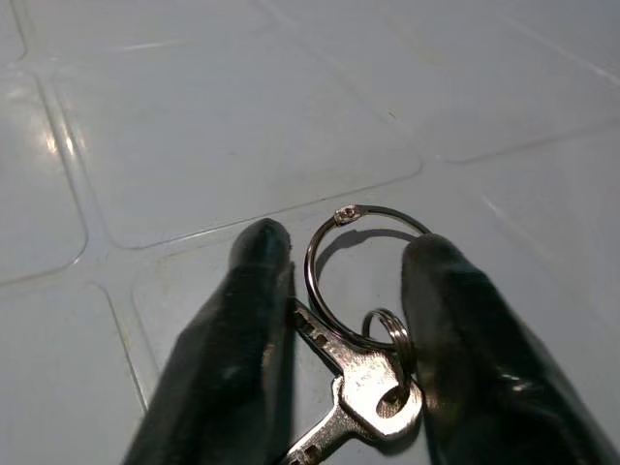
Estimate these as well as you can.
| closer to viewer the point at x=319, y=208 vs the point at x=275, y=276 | the point at x=275, y=276 |
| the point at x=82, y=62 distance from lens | 16.3 cm |
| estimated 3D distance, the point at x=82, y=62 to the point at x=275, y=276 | 14.1 cm |
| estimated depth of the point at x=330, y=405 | 8.9 cm |
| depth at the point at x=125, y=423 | 8.3 cm |
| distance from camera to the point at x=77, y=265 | 10.5 cm |
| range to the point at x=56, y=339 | 9.3 cm |
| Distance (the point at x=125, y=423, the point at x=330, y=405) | 4.4 cm |
